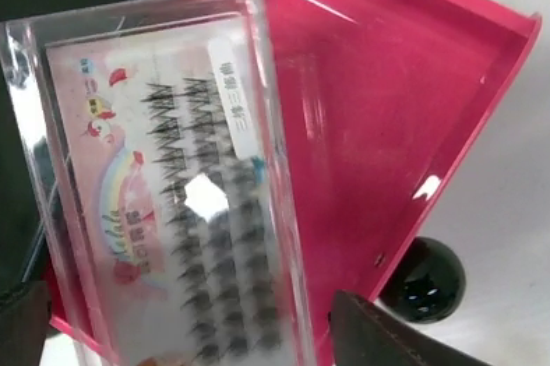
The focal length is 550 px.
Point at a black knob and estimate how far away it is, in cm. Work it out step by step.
Location: (423, 280)
Edge pixels: (398, 266), (458, 304)
Apparent size = √((458 − 398)² + (304 − 266)²) = 71 px
Real size ≈ 2.4 cm
Distance = focal length × real size ÷ apparent size = 550 × 2.4 ÷ 71 = 18.6 cm
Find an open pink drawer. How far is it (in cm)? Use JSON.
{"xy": [390, 94], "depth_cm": 19.7}
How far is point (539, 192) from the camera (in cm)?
28.5
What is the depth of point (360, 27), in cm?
19.4
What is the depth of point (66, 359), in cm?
43.3
